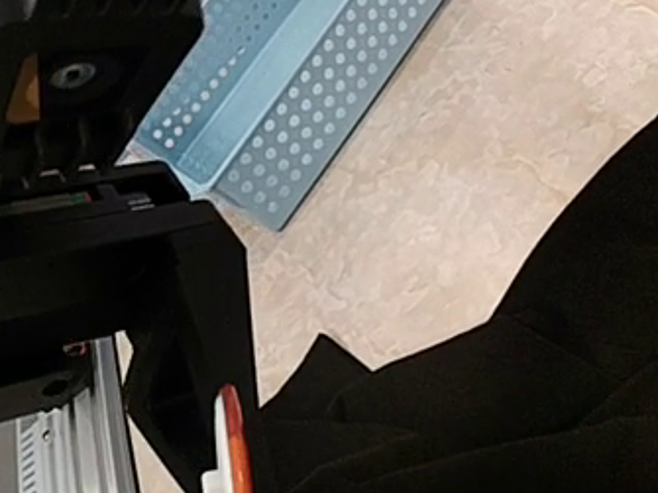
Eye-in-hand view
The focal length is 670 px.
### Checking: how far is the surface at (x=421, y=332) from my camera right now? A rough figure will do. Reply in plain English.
It's about 0.40m away.

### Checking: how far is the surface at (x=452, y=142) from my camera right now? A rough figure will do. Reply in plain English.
It's about 0.46m away.

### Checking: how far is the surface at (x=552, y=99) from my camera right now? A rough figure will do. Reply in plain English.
It's about 0.42m away.

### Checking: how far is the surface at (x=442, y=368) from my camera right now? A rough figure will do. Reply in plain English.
It's about 0.36m away.

